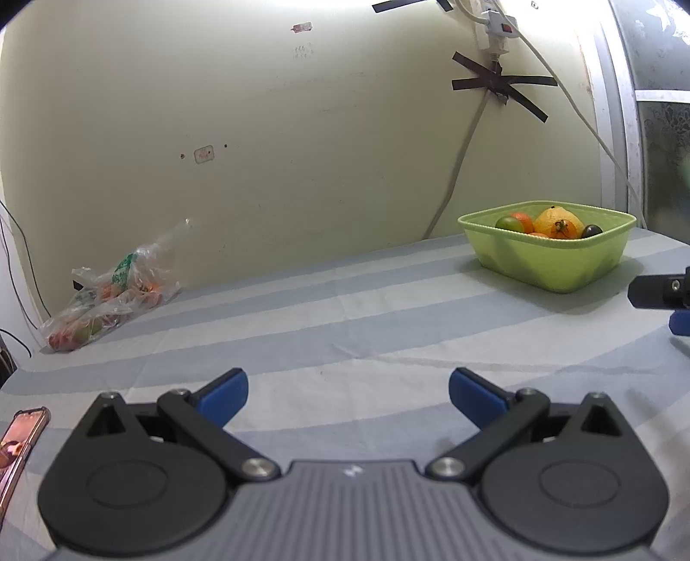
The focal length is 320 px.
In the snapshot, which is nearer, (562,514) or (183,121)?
(562,514)

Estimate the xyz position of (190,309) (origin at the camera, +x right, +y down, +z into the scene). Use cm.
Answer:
(-22.6, 1.6, 40.6)

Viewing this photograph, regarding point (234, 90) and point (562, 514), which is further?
point (234, 90)

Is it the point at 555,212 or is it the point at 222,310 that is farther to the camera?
the point at 222,310

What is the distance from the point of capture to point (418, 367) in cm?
20.5

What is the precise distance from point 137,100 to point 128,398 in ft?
1.580

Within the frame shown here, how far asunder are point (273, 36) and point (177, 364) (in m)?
0.483

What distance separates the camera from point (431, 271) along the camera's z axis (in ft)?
1.168

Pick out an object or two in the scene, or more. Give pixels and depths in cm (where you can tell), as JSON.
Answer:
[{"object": "blue-and-grey striped cloth", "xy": [345, 310], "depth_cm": 30.5}, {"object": "pink case", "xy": [17, 449]}]

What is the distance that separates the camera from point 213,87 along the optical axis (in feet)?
1.281

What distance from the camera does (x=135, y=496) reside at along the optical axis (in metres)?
0.044

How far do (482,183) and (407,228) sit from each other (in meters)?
0.155

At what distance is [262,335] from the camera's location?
11.46 inches

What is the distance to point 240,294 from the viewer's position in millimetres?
422

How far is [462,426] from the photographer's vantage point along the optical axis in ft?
0.497

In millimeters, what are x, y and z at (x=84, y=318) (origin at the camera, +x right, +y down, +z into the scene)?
(-429, 33, 377)

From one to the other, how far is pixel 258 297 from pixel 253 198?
17.6 centimetres

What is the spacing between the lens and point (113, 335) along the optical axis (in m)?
0.372
